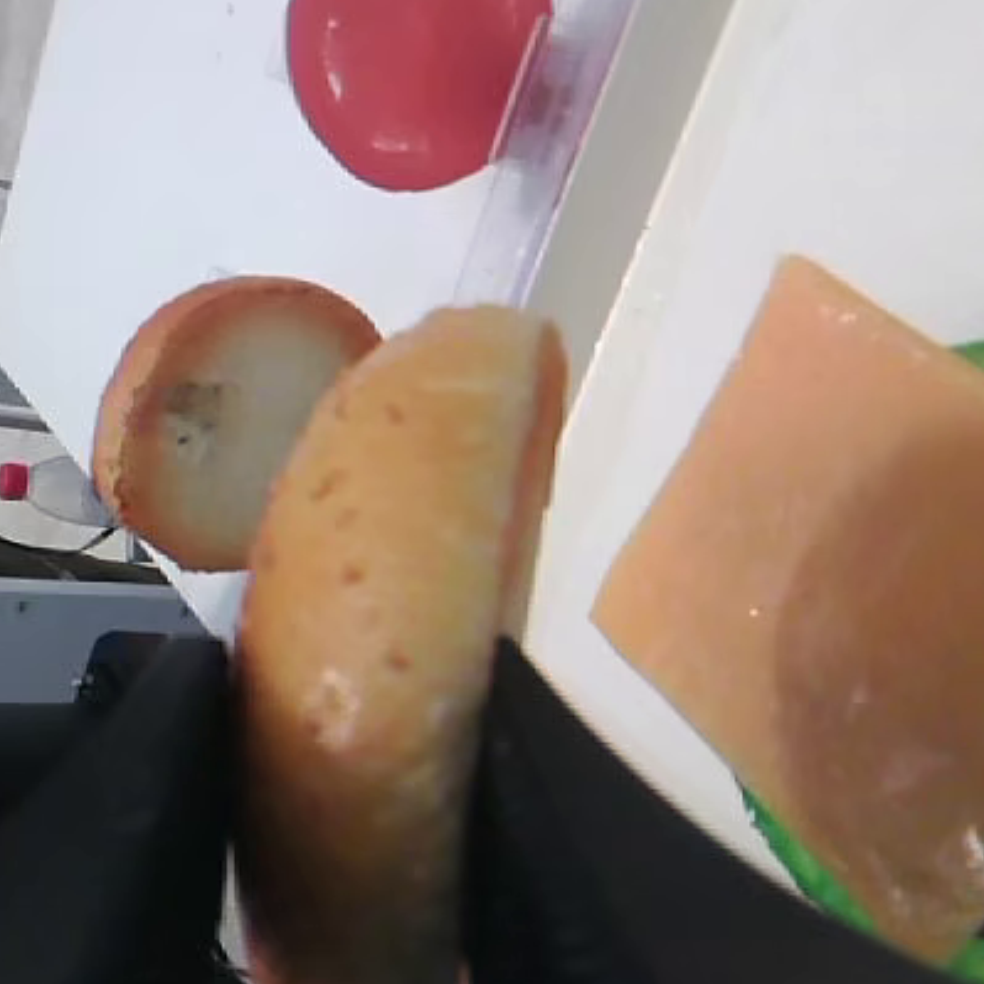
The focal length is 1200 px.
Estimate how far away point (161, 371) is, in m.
0.329
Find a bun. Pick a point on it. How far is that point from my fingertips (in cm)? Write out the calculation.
Where the fingertips would meet: pixel (338, 713), depth ≈ 12.2 cm
Bun: pixel (218, 383), depth ≈ 33.9 cm
Forward = object depth - fingertip depth = 33.9 - 12.2 = 21.7 cm
Right of the fingertips ≈ -3.5 cm
Down from the fingertips ≈ -4.9 cm
Total distance = sqrt(forward^2 + right^2 + down^2) = sqrt(21.7^2 + (-3.5)^2 + (-4.9)^2) = 22.5 cm
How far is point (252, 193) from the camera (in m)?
0.482
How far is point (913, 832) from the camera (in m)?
0.192
